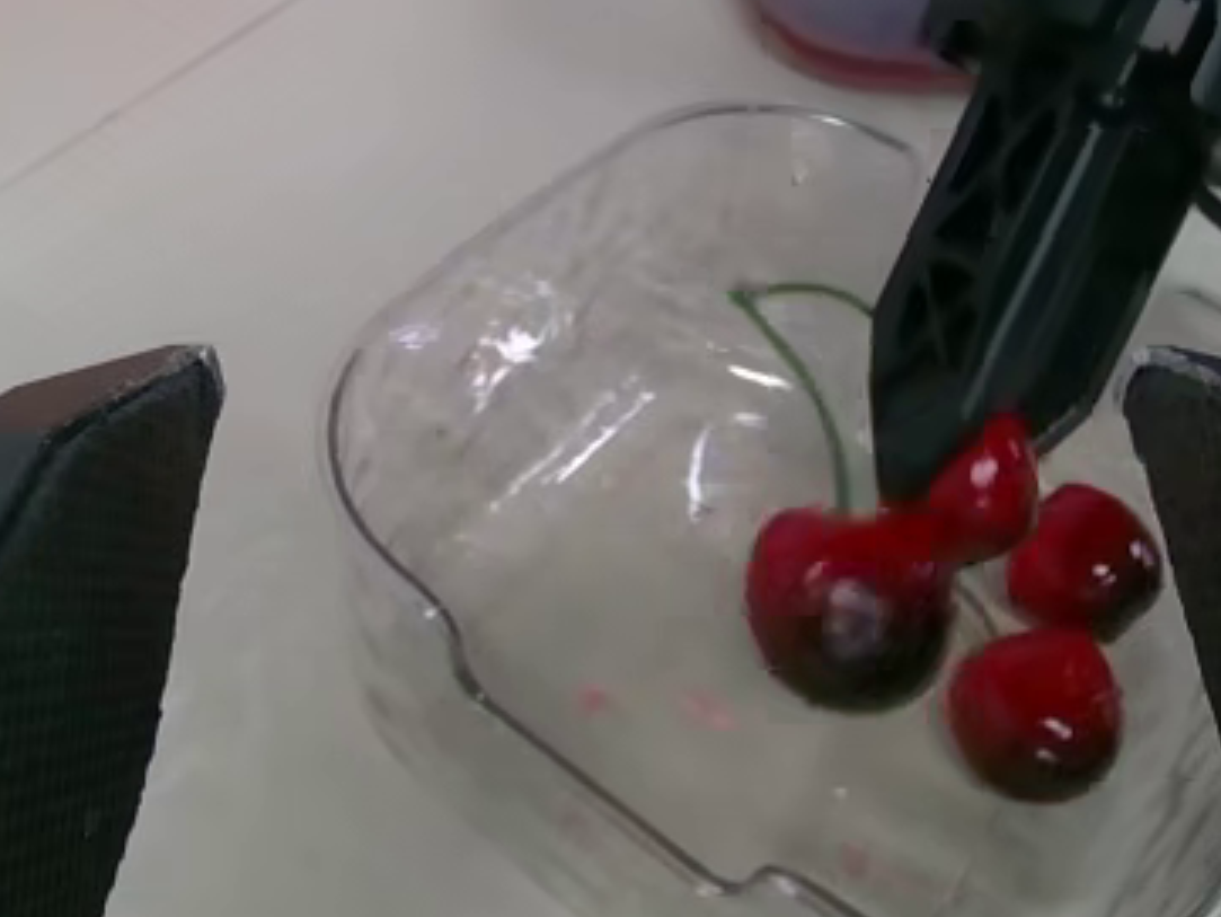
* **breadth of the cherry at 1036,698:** 30mm.
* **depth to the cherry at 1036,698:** 235mm.
